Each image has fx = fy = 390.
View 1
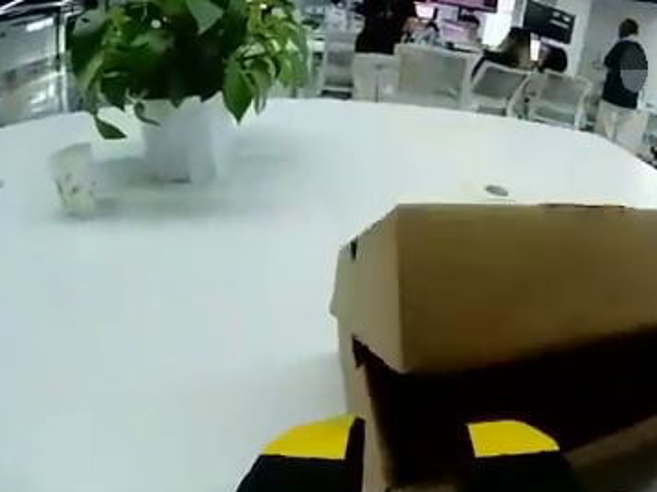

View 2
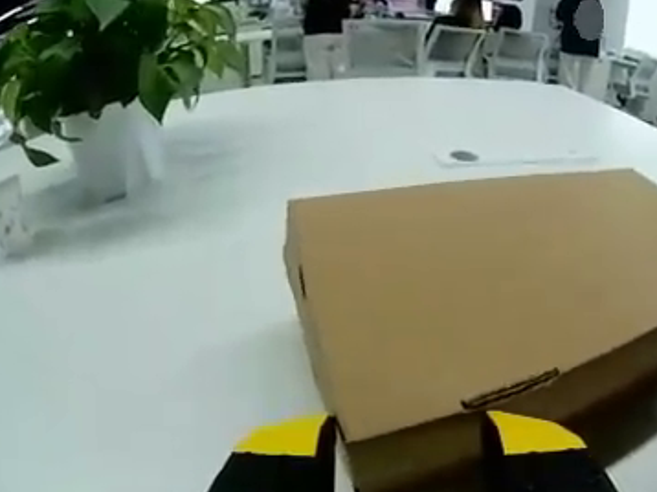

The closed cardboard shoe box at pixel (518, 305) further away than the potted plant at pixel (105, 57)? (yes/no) No
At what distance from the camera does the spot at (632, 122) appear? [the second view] The range from the camera to the spot at (632, 122) is 2.4 ft.
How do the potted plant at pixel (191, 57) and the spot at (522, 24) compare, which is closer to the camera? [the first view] Of the potted plant at pixel (191, 57) and the spot at (522, 24), the one in front from the camera's view is the potted plant at pixel (191, 57).
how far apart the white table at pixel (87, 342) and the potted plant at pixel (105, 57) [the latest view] distance from the white table at pixel (87, 342) to the potted plant at pixel (105, 57) is roughly 0.9 ft
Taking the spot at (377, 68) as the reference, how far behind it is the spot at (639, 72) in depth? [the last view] Depth-wise, the spot at (639, 72) exceeds the spot at (377, 68) by 3.3 ft.
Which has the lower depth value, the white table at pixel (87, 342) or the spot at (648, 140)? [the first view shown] Of the white table at pixel (87, 342) and the spot at (648, 140), the lower depth value goes to the white table at pixel (87, 342).
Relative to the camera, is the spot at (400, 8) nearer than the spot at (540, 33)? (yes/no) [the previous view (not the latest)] Yes
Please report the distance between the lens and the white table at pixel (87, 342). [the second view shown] Measured from the camera, the white table at pixel (87, 342) is 0.9 ft away.
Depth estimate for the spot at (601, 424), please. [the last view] In camera coordinates, the spot at (601, 424) has a depth of 0.6 ft.
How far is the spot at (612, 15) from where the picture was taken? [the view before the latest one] Looking through the camera, the spot at (612, 15) is about 14.5 ft away.
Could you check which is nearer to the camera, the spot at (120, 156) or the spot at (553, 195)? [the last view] Of the spot at (120, 156) and the spot at (553, 195), the one in front from the camera's view is the spot at (553, 195).
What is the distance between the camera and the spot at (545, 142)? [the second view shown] The depth of the spot at (545, 142) is 1.9 ft.
